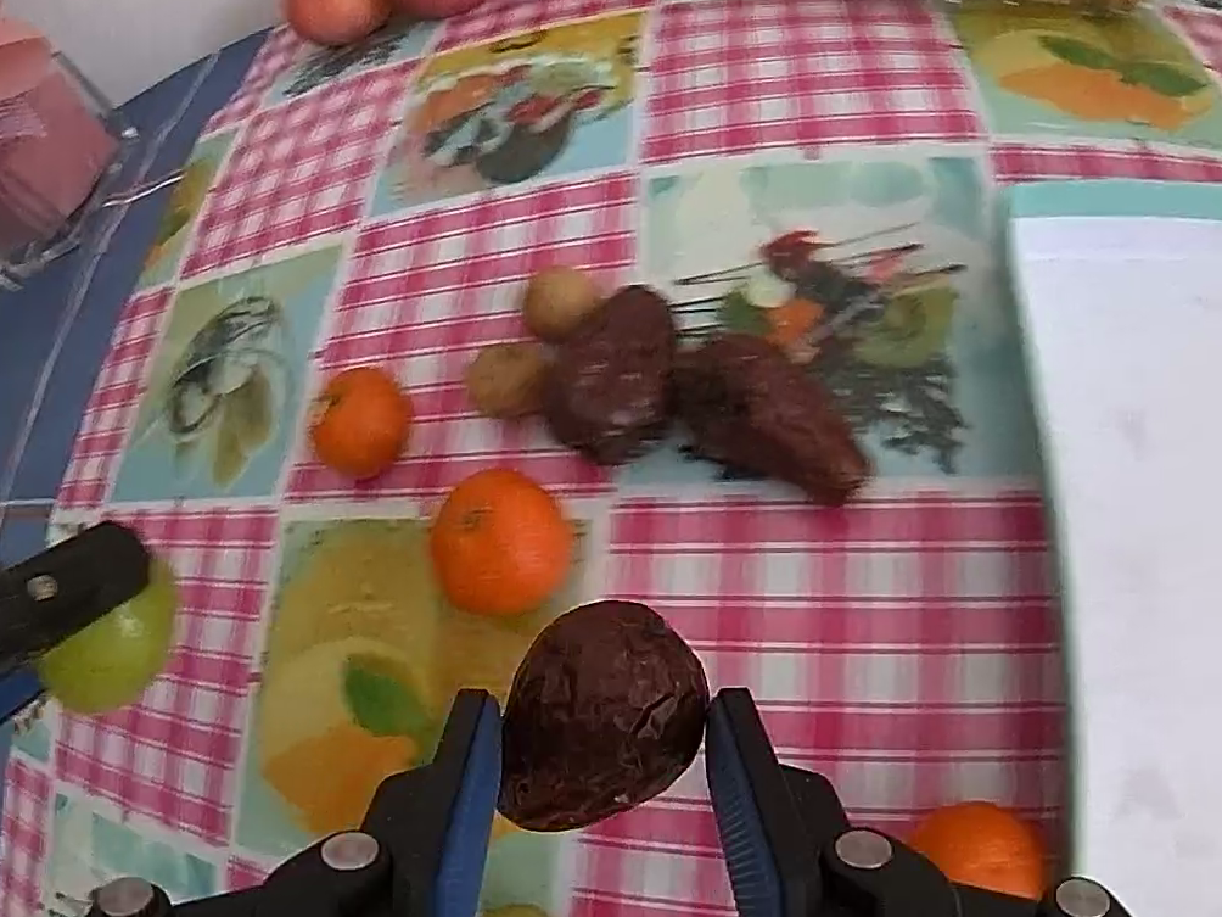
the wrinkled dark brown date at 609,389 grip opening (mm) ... 32
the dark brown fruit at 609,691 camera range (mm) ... 114
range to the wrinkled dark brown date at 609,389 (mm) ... 189
